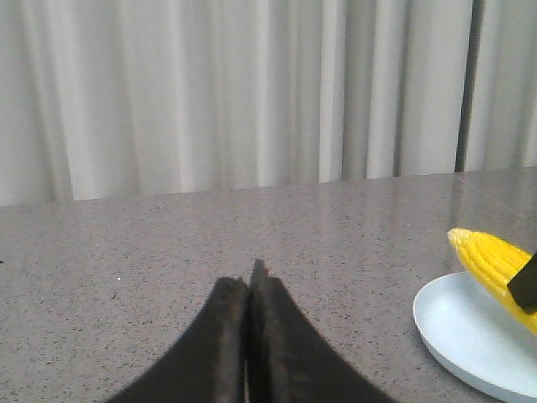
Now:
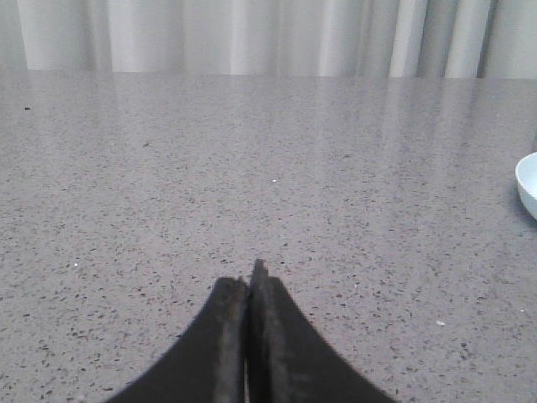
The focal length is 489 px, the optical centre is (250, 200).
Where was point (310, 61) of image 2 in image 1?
[250, 175]
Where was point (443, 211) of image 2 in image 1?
[359, 349]
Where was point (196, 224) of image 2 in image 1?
hidden
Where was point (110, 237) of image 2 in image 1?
out of view
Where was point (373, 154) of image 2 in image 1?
[305, 287]
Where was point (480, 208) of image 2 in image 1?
[387, 342]
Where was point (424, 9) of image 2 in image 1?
[341, 127]
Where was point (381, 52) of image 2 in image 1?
[310, 163]
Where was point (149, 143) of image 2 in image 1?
[115, 295]
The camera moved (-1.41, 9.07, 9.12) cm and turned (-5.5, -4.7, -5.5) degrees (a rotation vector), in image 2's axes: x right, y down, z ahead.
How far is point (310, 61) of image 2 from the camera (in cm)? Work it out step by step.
Same point in image 1: (250, 175)
Lens distortion: small
Corrected for the turn = (250, 175) rotated by (5.5, 4.7, 5.5) degrees = (295, 129)
Disparity in y = 129 - 61 = 68 px
Pixels from centre = 129 - 200 = -71 px
Depth = (focal length · move down - pixels from centre · move ahead) / disparity = (489 · 9.07 - (-71) · 9.12) / 68 = (4435.23 - (-647.52)) / 68 = 5082.75 / 68 = 74.7 cm
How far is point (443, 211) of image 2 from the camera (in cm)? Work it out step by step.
Same point in image 1: (359, 349)
Lens distortion: small
Corrected for the turn = (359, 349) rotated by (5.5, 4.7, 5.5) degrees = (386, 313)
Disparity in y = 313 - 211 = 102 px
Pixels from centre = 313 - 200 = 113 px
Depth = (focal length · move down - pixels from centre · move ahead) / disparity = (489 · 9.07 - 113 · 9.12) / 102 = (4435.23 - 1030.56) / 102 = 3404.67 / 102 = 33.4 cm
